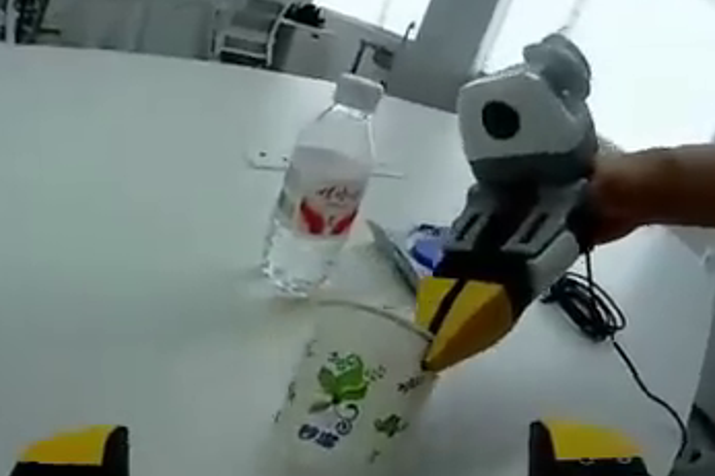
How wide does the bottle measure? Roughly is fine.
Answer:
The bottle: about 6 cm.
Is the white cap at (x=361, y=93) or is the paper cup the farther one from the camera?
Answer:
My answer is the white cap.
